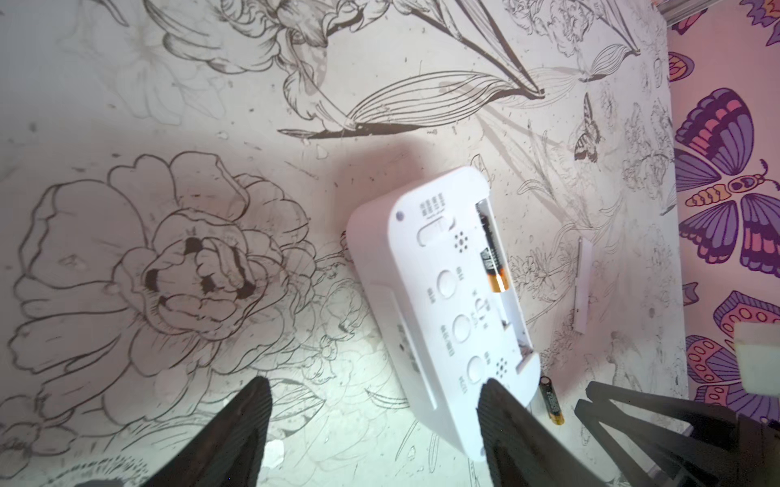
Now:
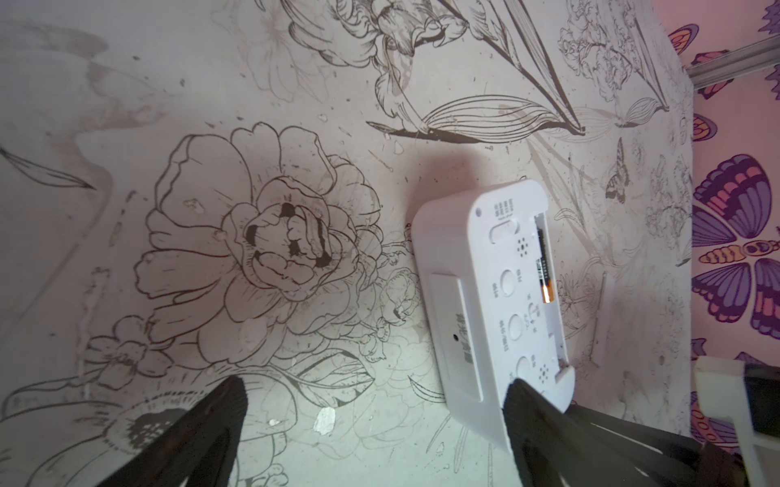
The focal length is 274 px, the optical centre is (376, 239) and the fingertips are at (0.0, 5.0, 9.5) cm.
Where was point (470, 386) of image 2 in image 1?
[423, 394]
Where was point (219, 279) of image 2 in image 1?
[120, 335]
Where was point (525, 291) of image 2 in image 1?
[469, 288]
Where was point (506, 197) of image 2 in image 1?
[435, 192]
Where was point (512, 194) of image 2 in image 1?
[442, 187]
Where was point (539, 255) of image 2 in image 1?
[484, 244]
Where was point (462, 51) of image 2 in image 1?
[387, 31]
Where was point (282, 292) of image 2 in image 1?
[201, 333]
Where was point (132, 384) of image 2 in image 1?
[29, 468]
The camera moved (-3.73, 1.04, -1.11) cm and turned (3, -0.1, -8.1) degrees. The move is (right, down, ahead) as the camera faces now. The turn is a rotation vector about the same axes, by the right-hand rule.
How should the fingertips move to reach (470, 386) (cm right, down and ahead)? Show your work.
Same point in image 1: (423, 394)
Lens distortion: small
Without the rotation = (423, 394) rotated by (-3, 0.1, 8.1) degrees = (401, 419)
Shift in x = 401 - 470 = -69 px
Pixels from centre = 401 - 376 = 25 px
Depth = (focal length * move right - pixels from centre * move ahead) / shift = (274 * (-3.73) - 25 * (-1.11)) / (-69) = (-1022.02 - (-27.75)) / (-69) = -994.27 / (-69) = 14.4 cm
Right of the camera: about 4.9 cm
Down from the camera: about 7.3 cm
From the fingertips = (right, down, depth) - fingertips = (4.9, 7.3, 14.4) - (0.0, 5.0, 9.5) = (4.9, 2.3, 4.9) cm
Would the fingertips close on that exact spot? no
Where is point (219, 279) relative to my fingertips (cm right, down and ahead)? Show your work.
Same point in image 1: (120, 335)
Lens distortion: small
Without the rotation = (120, 335) rotated by (-3, 0.1, 8.1) degrees = (105, 313)
Shift in x = 105 - 219 = -114 px
Pixels from centre = 105 - 376 = -271 px
Depth = (focal length * move right - pixels from centre * move ahead) / shift = (274 * (-3.73) - (-271) * (-1.11)) / (-114) = (-1022.02 - 300.81) / (-114) = -1322.83 / (-114) = 11.6 cm
Right of the camera = (x - centre x) * depth / focal length = (219 - 376) * 11.6 / 274 = -6.6 cm
Down from the camera = (y - centre y) * depth / focal length = (279 - 239) * 11.6 / 274 = 1.7 cm
From the fingertips = (right, down, depth) - fingertips = (-6.6, 1.7, 11.6) - (0.0, 5.0, 9.5) = (-6.6, -3.3, 2.1) cm
Would the fingertips close on that exact spot? no
